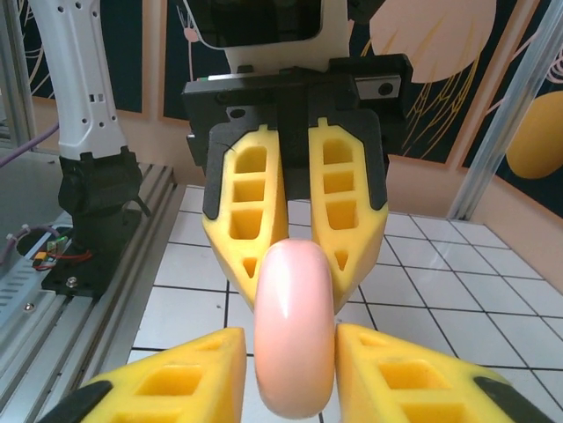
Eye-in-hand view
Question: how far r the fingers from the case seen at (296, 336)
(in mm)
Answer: 15

